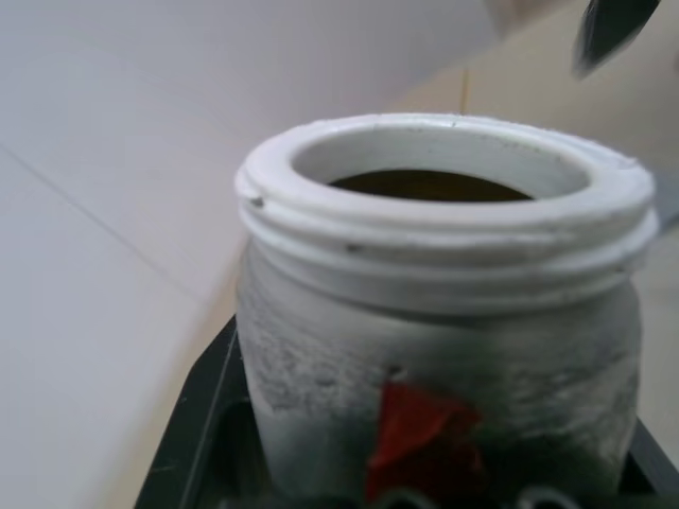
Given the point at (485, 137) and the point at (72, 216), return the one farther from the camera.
The point at (72, 216).
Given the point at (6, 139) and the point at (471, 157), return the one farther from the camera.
The point at (6, 139).
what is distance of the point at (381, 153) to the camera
Approx. 2.7 inches.
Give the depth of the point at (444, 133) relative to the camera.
Approx. 2.6 inches.
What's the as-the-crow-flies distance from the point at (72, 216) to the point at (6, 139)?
Approx. 4.2 inches.
